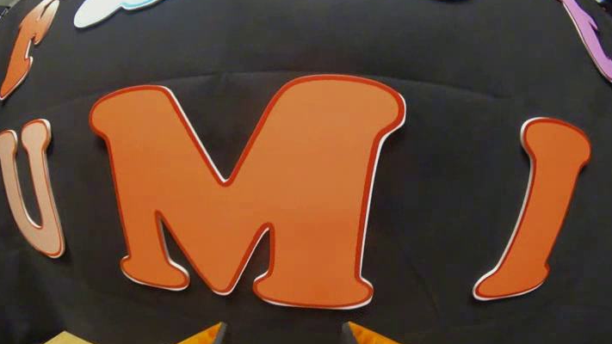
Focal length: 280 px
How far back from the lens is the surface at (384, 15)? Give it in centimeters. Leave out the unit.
22.0
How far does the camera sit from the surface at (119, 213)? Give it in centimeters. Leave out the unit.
27.1
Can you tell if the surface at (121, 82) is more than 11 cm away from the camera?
Yes
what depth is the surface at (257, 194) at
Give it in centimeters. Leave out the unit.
25.1
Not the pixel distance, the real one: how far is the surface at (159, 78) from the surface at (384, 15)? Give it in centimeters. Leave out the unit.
23.2
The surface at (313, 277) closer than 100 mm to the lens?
No
